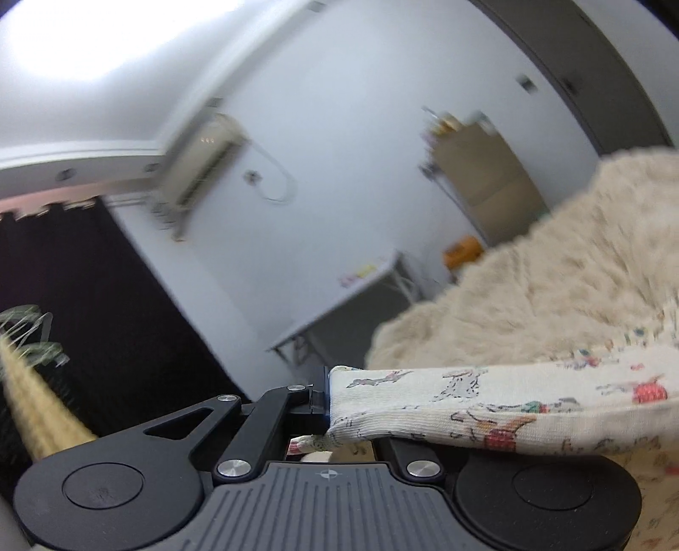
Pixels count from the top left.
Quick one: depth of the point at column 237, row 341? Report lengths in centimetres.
235.8 cm.
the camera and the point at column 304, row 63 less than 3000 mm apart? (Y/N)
Y.
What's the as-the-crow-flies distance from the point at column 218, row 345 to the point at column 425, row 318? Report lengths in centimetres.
160.9 cm.
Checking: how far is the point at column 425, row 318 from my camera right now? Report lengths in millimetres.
1074 mm.
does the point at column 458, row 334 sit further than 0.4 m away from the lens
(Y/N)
Y.
